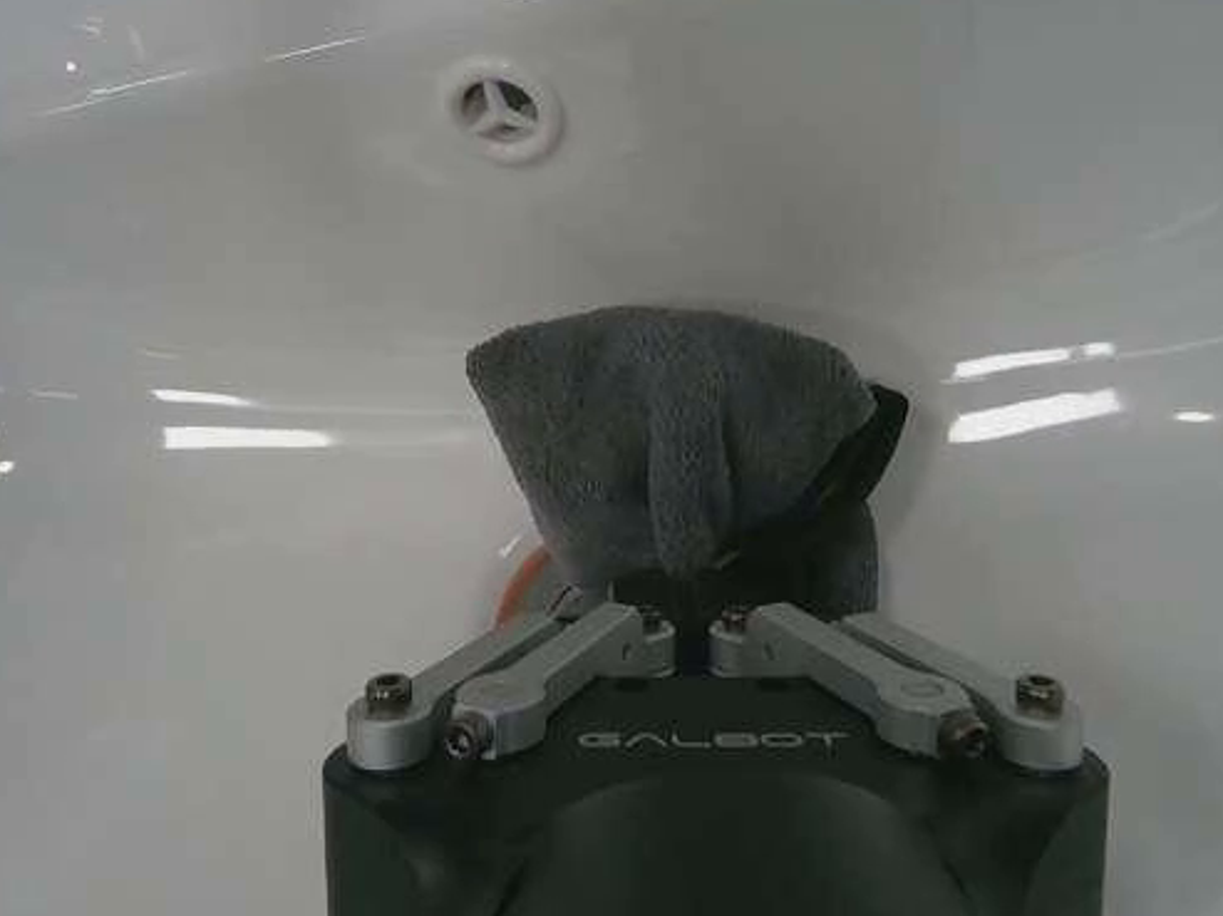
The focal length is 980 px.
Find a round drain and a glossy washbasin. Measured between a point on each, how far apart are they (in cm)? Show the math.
Round drain: at (502, 107), depth ≈ 23.0 cm
Glossy washbasin: at (1030, 103), depth ≈ 20.2 cm
Gap across the image ≈ 11.4 cm
Depth gap = 23.0 − 20.2 = 2.8 cm
Total distance = √(gap across the image² + depth gap²) = √(11.4² + 2.8²) = 11.7 cm
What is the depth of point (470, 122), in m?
0.235
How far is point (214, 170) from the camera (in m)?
0.256
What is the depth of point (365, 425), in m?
0.298
